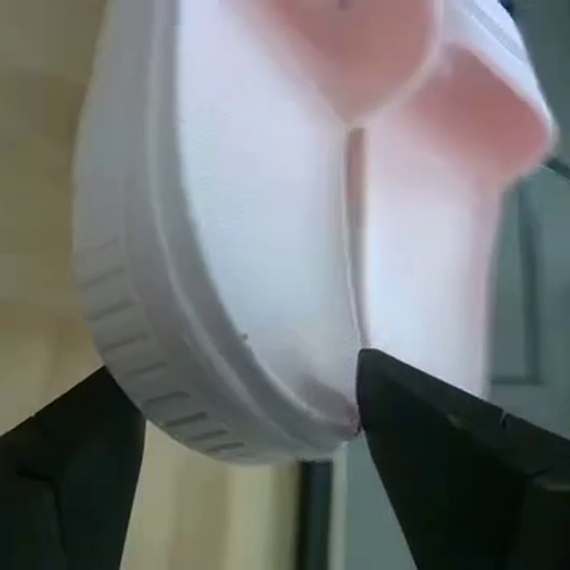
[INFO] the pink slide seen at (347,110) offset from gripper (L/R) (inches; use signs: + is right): 1.4
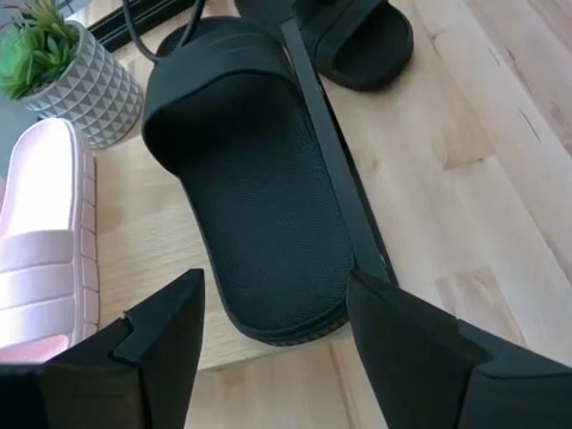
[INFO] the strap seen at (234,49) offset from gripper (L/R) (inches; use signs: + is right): -0.6
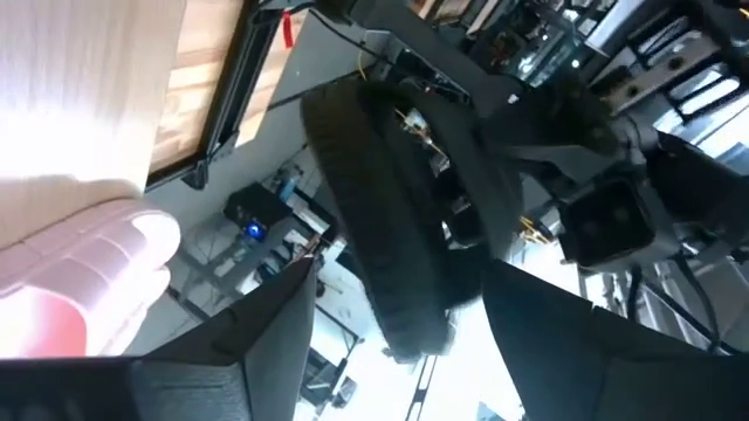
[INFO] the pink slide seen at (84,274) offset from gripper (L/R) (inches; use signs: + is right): -7.5
